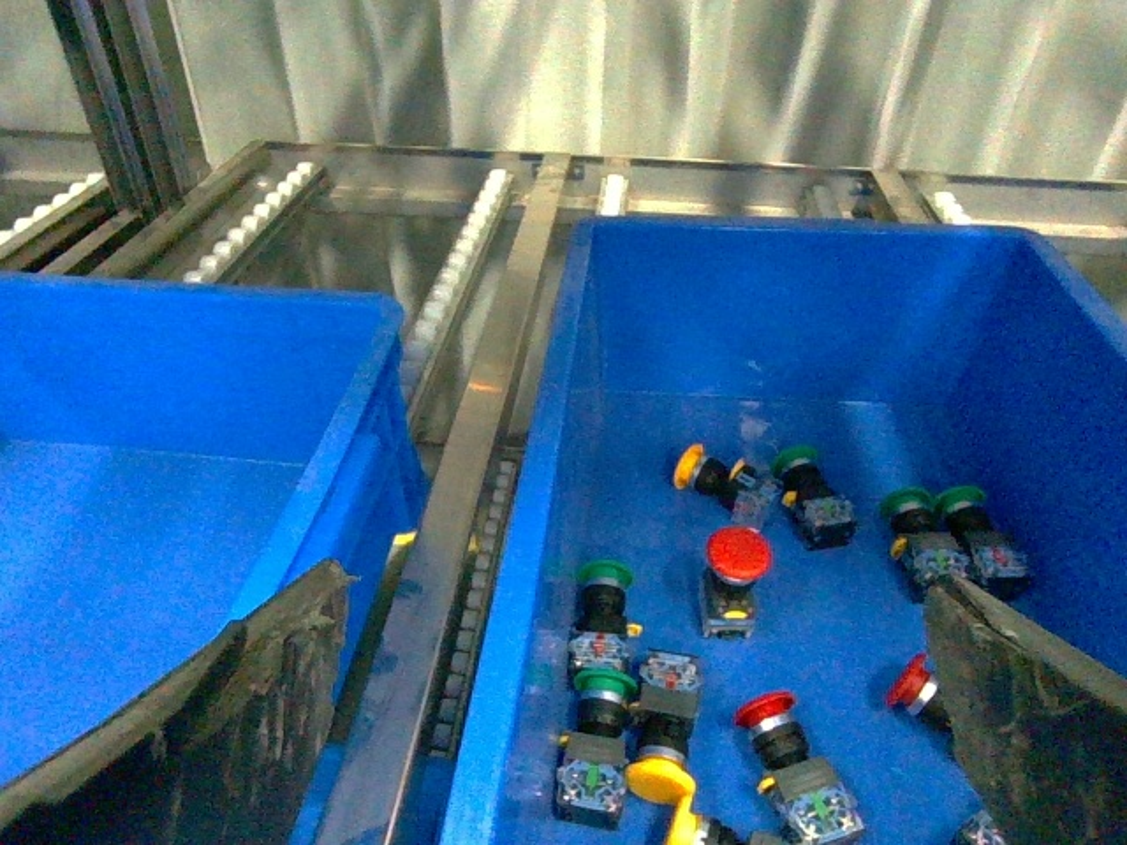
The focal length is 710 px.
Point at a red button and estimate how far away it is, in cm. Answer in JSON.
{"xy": [736, 553], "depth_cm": 44.8}
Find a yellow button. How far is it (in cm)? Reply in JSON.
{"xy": [661, 773], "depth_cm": 36.3}
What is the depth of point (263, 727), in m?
0.076
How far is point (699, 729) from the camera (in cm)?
40.9
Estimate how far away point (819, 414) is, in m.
0.631
